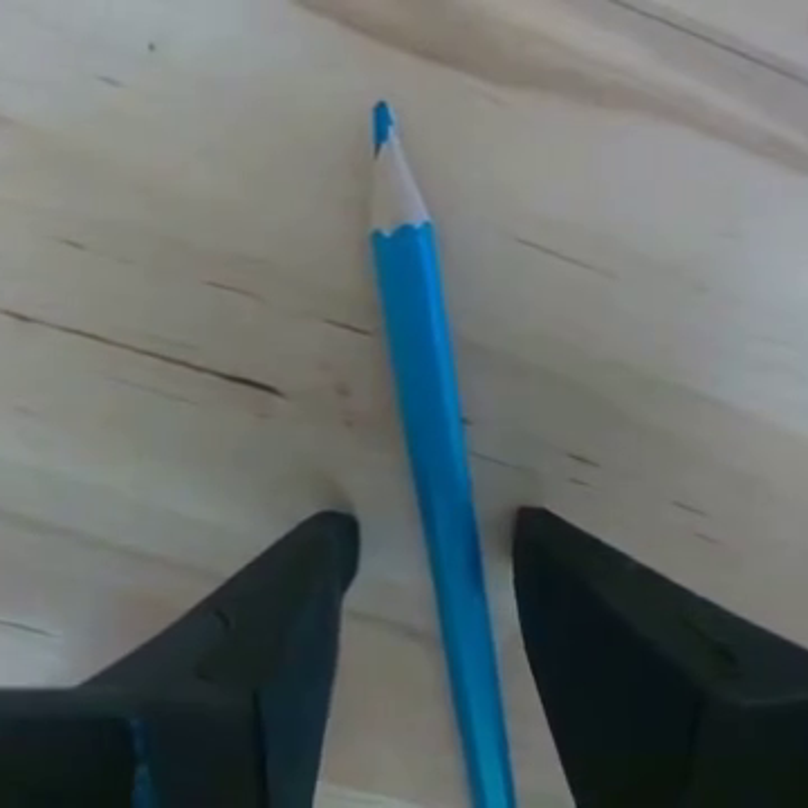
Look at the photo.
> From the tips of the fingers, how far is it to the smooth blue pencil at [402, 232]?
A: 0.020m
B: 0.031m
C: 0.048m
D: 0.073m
C
